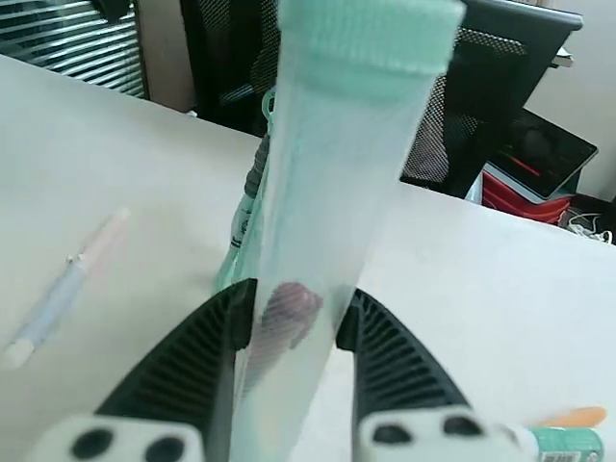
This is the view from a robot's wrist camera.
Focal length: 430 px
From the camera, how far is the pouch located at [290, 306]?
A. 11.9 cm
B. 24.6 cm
A
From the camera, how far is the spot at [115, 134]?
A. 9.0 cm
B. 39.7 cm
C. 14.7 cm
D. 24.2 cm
B
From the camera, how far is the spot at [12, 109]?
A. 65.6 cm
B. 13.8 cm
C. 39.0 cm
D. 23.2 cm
C
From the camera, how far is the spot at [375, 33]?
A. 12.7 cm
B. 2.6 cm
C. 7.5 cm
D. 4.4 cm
C
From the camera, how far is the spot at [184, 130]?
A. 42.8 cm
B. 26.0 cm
A
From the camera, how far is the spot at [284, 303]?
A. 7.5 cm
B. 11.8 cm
B
